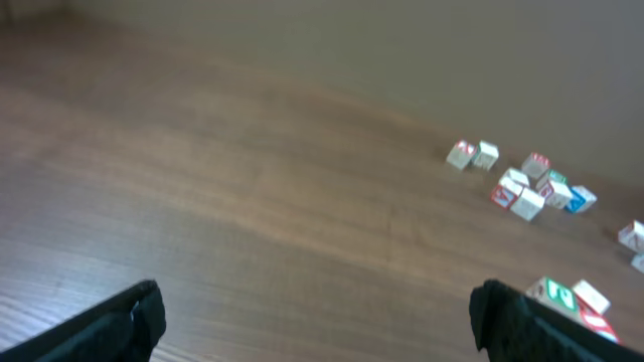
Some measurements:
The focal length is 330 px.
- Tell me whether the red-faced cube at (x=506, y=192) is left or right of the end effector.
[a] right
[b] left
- a
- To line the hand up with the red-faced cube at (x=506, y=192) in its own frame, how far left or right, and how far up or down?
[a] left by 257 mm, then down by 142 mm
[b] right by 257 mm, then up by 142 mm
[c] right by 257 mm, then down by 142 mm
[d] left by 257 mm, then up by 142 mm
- c
